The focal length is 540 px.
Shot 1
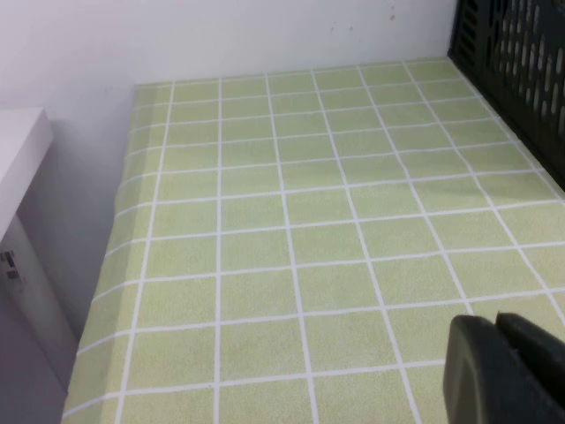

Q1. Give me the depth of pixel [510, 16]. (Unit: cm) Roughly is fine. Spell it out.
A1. forty-five centimetres

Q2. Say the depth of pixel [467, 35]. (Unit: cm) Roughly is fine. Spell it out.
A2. fifty-four centimetres

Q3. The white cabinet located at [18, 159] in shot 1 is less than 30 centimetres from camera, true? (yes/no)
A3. no

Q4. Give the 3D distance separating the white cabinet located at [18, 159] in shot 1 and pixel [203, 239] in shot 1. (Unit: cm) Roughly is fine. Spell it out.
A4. twenty-three centimetres

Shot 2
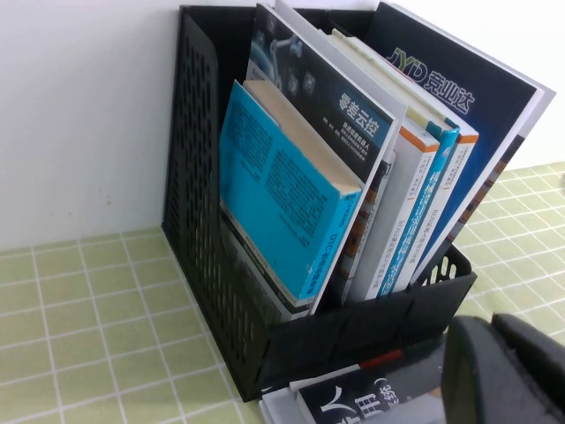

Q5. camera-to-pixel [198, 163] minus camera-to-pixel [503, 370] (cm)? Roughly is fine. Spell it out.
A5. forty-five centimetres

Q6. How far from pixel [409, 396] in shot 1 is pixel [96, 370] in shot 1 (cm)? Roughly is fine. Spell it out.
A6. sixteen centimetres

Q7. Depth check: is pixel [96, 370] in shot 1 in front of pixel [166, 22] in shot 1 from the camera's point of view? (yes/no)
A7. yes

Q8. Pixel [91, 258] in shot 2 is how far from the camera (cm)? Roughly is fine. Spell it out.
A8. sixty-two centimetres

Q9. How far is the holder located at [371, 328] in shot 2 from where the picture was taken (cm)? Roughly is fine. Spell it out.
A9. fifty-two centimetres

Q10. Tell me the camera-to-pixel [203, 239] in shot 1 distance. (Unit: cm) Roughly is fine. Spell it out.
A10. thirty-seven centimetres

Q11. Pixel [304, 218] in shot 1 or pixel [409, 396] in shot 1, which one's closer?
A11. pixel [409, 396] in shot 1

